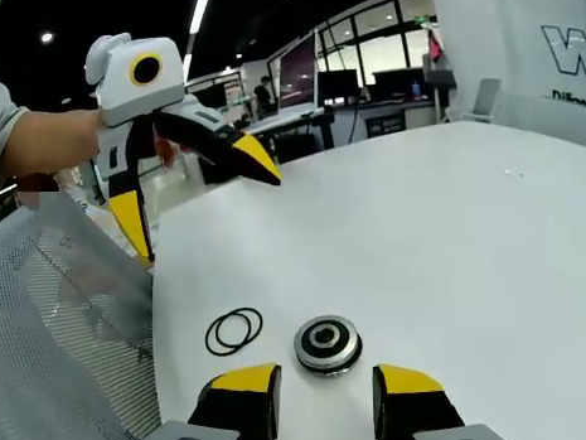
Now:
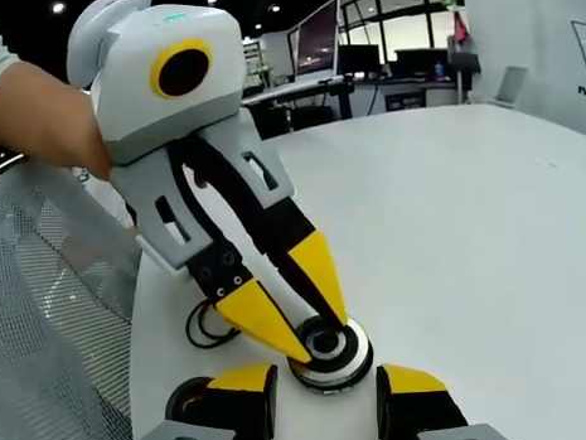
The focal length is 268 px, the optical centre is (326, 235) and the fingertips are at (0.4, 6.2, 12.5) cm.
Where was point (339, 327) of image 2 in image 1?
[333, 323]
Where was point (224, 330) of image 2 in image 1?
[239, 340]
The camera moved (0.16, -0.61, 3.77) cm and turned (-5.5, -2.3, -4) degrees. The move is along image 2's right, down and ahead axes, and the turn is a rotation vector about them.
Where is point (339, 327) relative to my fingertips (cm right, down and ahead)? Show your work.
Same point in image 1: (333, 323)
Lens distortion: small
With the camera's turn undone = (333, 323) rotated by (5.5, 2.3, 4) degrees = (338, 296)
Disparity in y = 296 - 327 = -31 px
Pixels from centre = 296 - 235 = 61 px
Depth = (focal length * move down - pixels from centre * move ahead) / disparity = (268 * (-0.61) - 61 * 3.77) / (-31) = (-163.48 - 229.97) / (-31) = -393.45 / (-31) = 12.7 cm
Right of the camera ~ 0.6 cm
Down from the camera ~ 4.6 cm
Offset = (right, down, depth) - fingertips = (0.6, 4.6, 12.7) - (0.4, 6.2, 12.5) = (0.2, -1.6, 0.2) cm
Between the fingers? maybe
